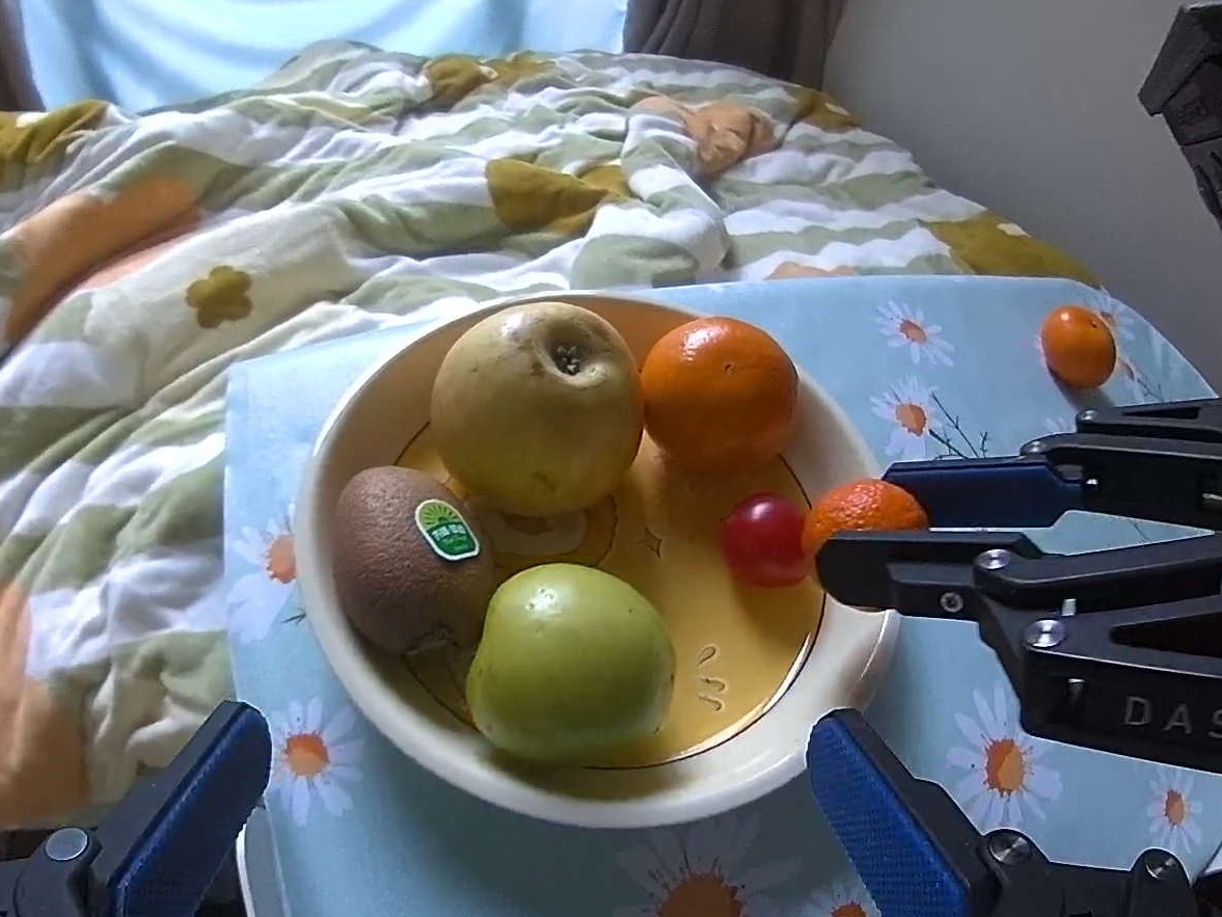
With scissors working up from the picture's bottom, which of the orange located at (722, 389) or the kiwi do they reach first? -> The kiwi.
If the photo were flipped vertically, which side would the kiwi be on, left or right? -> Left.
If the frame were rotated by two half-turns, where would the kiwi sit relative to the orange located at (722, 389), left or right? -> Left.
